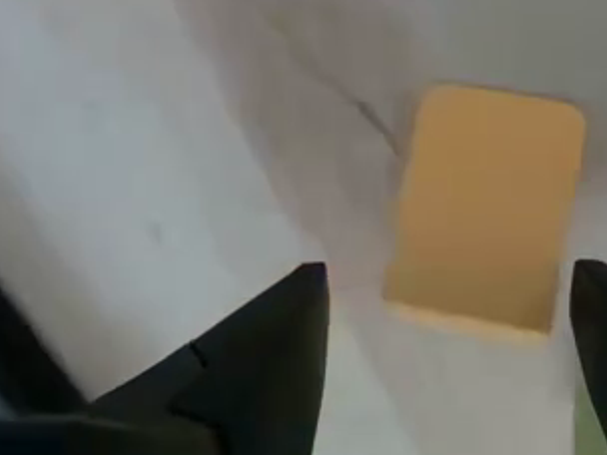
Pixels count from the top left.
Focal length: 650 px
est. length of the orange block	4.6 cm
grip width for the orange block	3.2 cm
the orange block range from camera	12.2 cm
